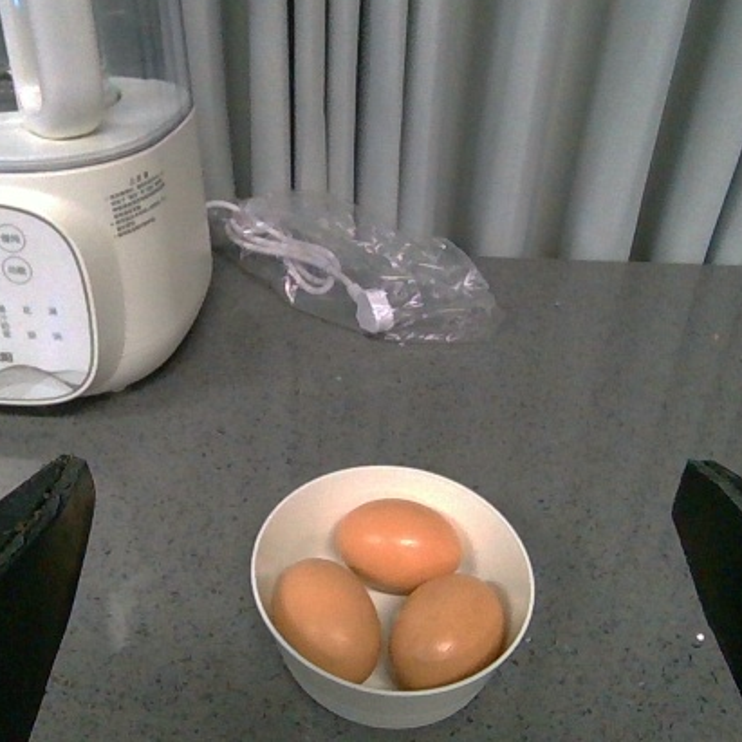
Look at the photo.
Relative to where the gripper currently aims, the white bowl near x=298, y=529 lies 1 inch to the left and 7 inches down.
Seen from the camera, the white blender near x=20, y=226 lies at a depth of 15 inches.
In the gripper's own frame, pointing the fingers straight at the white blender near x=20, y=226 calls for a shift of 6 inches to the left and 3 inches down.
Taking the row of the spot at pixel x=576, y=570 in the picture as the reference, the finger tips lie above it.
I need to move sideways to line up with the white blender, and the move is 6 inches to the left.
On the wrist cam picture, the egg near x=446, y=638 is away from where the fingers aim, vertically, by 7 inches down.
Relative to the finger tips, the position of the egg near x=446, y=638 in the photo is lower.
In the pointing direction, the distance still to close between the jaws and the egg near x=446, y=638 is 4 inches.
